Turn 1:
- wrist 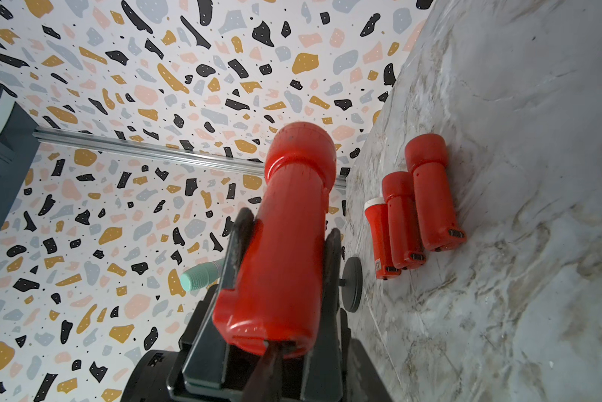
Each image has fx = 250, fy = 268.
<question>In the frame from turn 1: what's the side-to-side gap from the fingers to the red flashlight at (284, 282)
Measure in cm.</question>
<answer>Left by 1.2 centimeters.</answer>
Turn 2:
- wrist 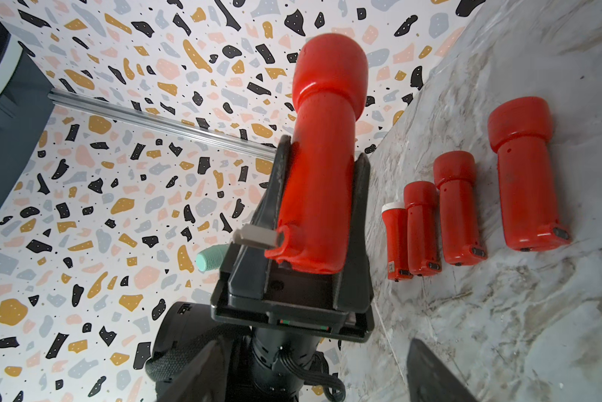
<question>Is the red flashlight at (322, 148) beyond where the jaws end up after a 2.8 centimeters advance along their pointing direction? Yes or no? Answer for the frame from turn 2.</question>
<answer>Yes.</answer>
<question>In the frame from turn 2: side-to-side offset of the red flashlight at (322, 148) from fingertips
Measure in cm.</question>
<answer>Right by 0.3 centimeters.</answer>
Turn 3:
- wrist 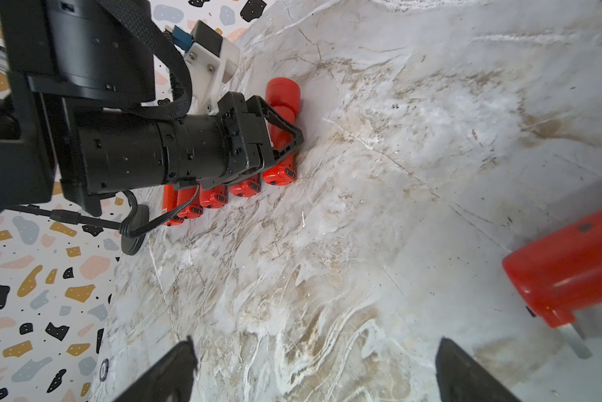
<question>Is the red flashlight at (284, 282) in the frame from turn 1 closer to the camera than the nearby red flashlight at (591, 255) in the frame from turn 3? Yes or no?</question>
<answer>Yes.</answer>
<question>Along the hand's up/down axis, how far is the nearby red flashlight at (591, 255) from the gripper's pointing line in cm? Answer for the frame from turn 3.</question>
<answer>Up by 1.6 centimeters.</answer>
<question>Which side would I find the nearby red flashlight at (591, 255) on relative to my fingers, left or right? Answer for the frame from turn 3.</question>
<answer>Right.</answer>
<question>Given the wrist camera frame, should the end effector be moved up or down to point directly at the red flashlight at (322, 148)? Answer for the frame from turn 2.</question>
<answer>Up.</answer>
